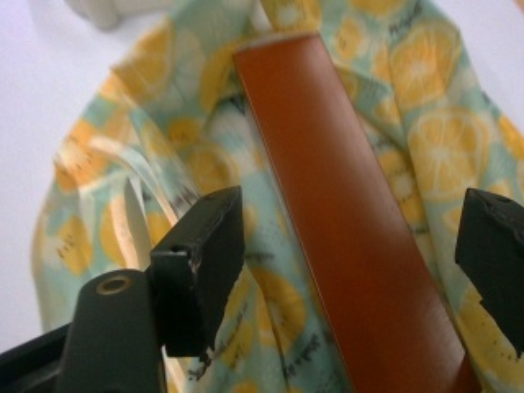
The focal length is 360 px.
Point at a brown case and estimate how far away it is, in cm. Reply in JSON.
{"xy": [346, 213], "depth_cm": 15.8}
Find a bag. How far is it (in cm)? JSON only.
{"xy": [452, 140], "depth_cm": 17.7}
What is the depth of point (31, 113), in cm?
20.9
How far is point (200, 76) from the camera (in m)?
0.177
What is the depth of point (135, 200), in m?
0.186
